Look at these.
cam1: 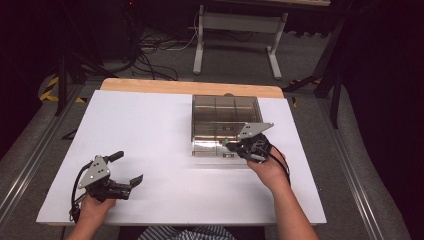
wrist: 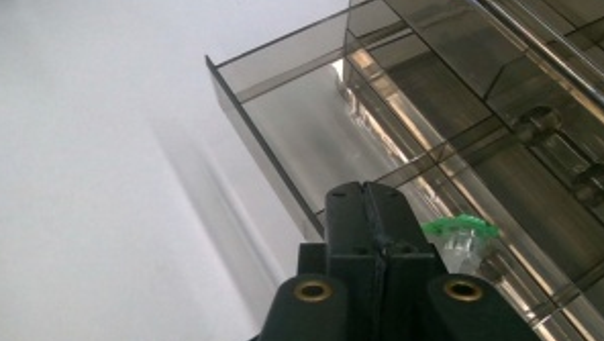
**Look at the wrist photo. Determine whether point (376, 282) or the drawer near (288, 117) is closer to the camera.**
Point (376, 282).

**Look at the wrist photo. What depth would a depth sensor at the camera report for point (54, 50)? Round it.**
0.26 metres.

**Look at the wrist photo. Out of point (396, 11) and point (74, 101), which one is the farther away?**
Point (74, 101).

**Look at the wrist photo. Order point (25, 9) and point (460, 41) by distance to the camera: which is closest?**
Point (460, 41).

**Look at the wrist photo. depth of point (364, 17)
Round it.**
0.20 metres.

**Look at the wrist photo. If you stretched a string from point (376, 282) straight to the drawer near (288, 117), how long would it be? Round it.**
0.18 metres.

